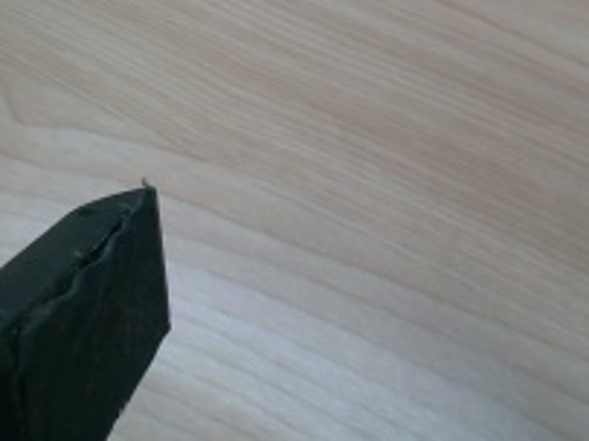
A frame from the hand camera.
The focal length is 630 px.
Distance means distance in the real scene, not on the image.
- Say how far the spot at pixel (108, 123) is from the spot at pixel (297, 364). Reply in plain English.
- Straight line: 9.2cm.
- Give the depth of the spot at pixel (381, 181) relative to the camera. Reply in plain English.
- 16.9cm, roughly.
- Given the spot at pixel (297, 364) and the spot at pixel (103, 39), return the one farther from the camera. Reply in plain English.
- The farther one is the spot at pixel (103, 39).
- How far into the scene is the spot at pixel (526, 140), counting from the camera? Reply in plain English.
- Approximately 17.0cm.
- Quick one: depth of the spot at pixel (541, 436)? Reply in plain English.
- 13.4cm, roughly.
